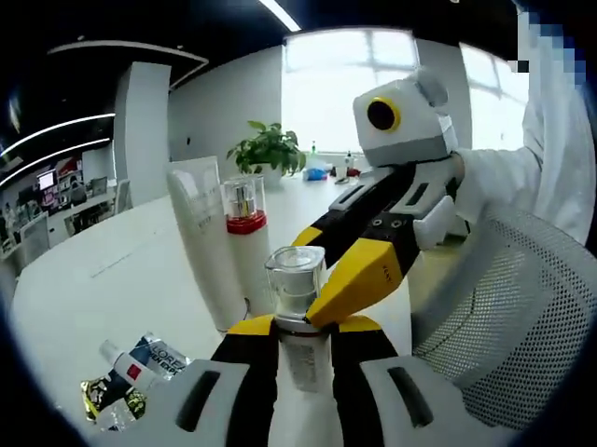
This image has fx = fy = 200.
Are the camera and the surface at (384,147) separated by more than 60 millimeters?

yes

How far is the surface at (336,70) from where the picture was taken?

Depth: 1873 millimeters.

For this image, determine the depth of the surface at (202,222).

It's roughly 125 millimeters from the lens.

